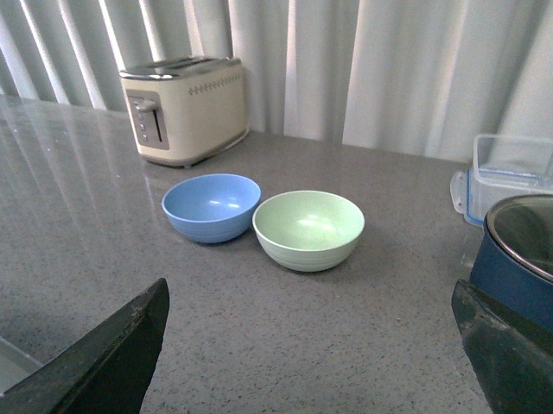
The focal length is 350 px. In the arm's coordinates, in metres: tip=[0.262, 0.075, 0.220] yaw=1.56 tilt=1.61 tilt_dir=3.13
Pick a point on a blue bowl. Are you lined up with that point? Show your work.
Blue bowl: pixel (210, 207)
Going straight down, the gripper lands: below the picture
Error right in the picture ≈ -0.119 m
Error up in the picture ≈ 0.396 m
Picture right, in the arm's axes = (cos(yaw), sin(yaw)) = (cos(1.56), sin(1.56)) = (0.011, 1.000)
Picture up, in the arm's axes = (-sin(yaw), cos(yaw)) = (-1.000, 0.011)
Move = error right × picture right + error up × picture up = -0.119 × (0.011, 1.000) + 0.396 × (-1.000, 0.011) = (-0.397, -0.115) m
Goal = tip + move = (0.262, 0.075) + (-0.397, -0.115) = (-0.135, -0.040) m
Length of the move = √((-0.397)² + (-0.115)²) = 0.413 m
Lined up (within 0.02 m)? 0.413 ≥ 0.02, so no
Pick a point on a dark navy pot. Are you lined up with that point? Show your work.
Dark navy pot: pixel (513, 263)
Going straight down, the gripper lands: below the picture
Error right in the picture ≈ 0.195 m
Error up in the picture ≈ 0.166 m
Picture right, in the arm's axes = (cos(yaw), sin(yaw)) = (cos(1.56), sin(1.56)) = (0.011, 1.000)
Picture up, in the arm's axes = (-sin(yaw), cos(yaw)) = (-1.000, 0.011)
Move = error right × picture right + error up × picture up = 0.195 × (0.011, 1.000) + 0.166 × (-1.000, 0.011) = (-0.164, 0.197) m
Goal = tip + move = (0.262, 0.075) + (-0.164, 0.197) = (0.098, 0.272) m
Length of the move = √((-0.164)² + 0.197²) = 0.256 m
Lined up (within 0.02 m)? 0.256 ≥ 0.02, so no
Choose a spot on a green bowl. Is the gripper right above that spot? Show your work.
Green bowl: pixel (308, 230)
Going straight down, the gripper lands: below the picture
Error right in the picture ≈ 0.026 m
Error up in the picture ≈ 0.335 m
Picture right, in the arm's axes = (cos(yaw), sin(yaw)) = (cos(1.56), sin(1.56)) = (0.011, 1.000)
Picture up, in the arm's axes = (-sin(yaw), cos(yaw)) = (-1.000, 0.011)
Move = error right × picture right + error up × picture up = 0.026 × (0.011, 1.000) + 0.335 × (-1.000, 0.011) = (-0.335, 0.030) m
Goal = tip + move = (0.262, 0.075) + (-0.335, 0.030) = (-0.073, 0.105) m
Length of the move = √((-0.335)² + 0.030²) = 0.336 m
Lined up (within 0.02 m)? 0.336 ≥ 0.02, so no
